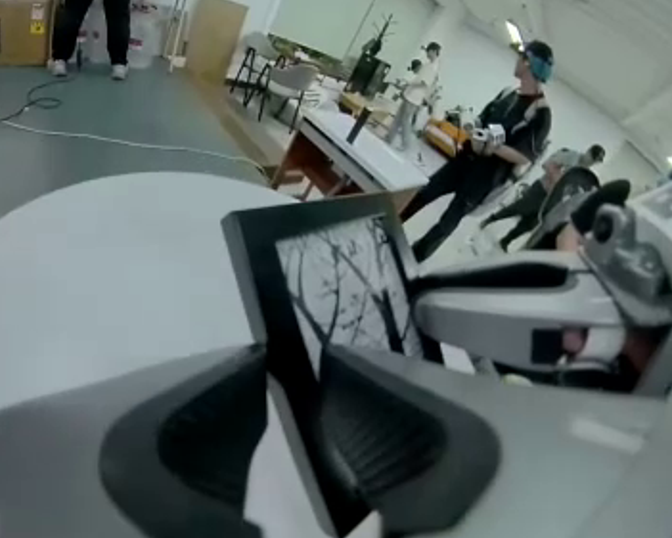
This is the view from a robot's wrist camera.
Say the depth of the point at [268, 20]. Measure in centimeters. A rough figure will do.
It's about 253 cm away.

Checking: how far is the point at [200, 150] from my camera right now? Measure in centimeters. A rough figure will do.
It's roughly 140 cm from the lens.

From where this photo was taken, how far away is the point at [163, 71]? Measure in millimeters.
1815 mm or so.

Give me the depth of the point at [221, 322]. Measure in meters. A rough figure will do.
0.23 m or so.

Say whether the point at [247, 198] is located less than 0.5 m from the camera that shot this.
yes

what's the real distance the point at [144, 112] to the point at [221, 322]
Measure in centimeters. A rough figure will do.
185 cm

